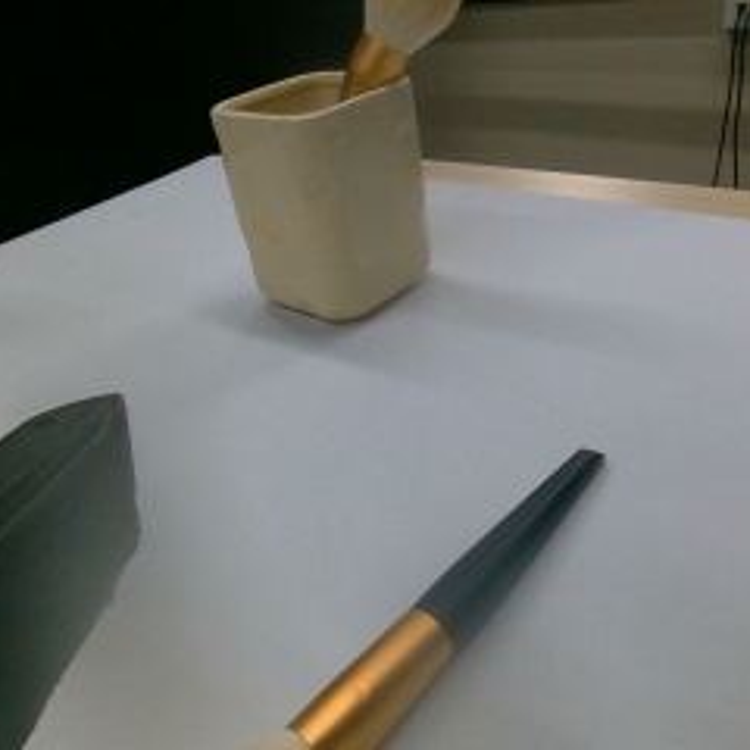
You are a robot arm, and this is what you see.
Does the cream square cup measure less than 230 millimetres from side to side? Yes.
Work out how far the cream square cup is from the camera's viewpoint. Roughly 303 millimetres.
Estimate, in the real 3D scene, the distance from the makeup brush at column 348, row 720 to the cream square cup at column 320, row 157. Roughly 230 millimetres.
Please estimate the real-world length of the cream square cup, taking its longest visible dimension. Roughly 134 millimetres.
What's the range from the camera to the makeup brush at column 348, row 720? Roughly 162 millimetres.
